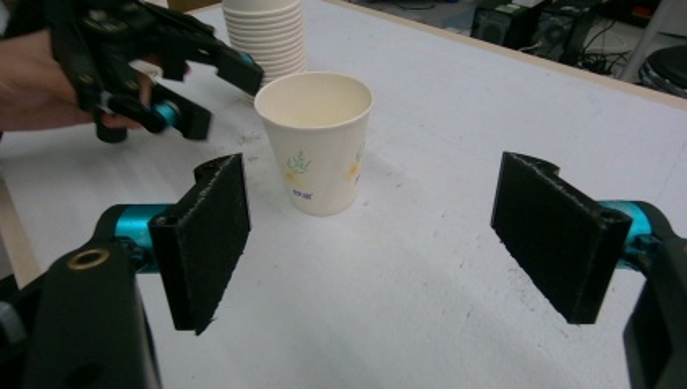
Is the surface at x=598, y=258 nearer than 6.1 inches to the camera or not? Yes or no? Yes.
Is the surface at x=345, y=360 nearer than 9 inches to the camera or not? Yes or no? Yes.
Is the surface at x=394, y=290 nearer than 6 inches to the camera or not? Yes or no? No.
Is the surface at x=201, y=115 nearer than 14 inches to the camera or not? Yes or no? Yes.
